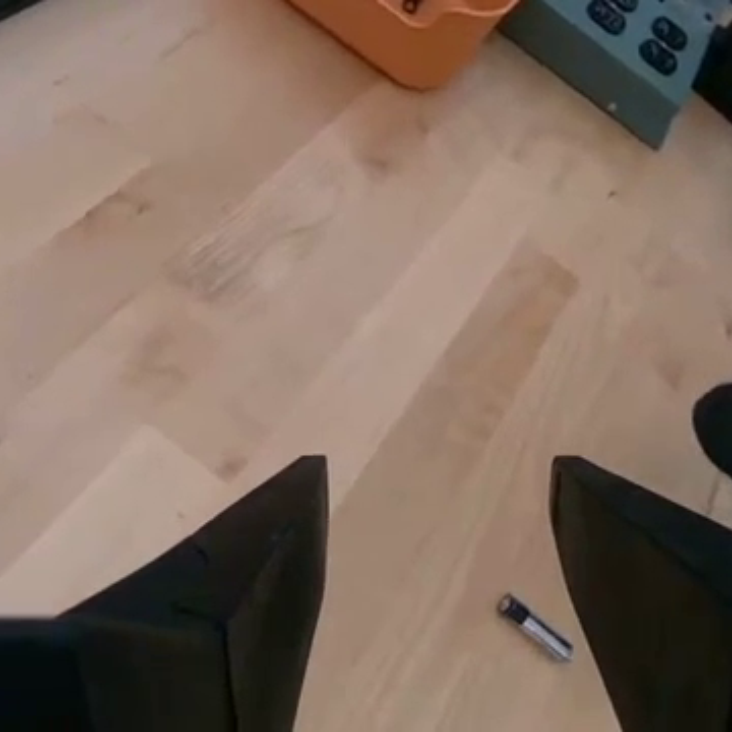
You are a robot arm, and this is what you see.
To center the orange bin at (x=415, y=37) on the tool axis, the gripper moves 0.8 centimetres to the right and 11.1 centimetres up.
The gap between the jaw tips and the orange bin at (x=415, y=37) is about 36.3 centimetres.
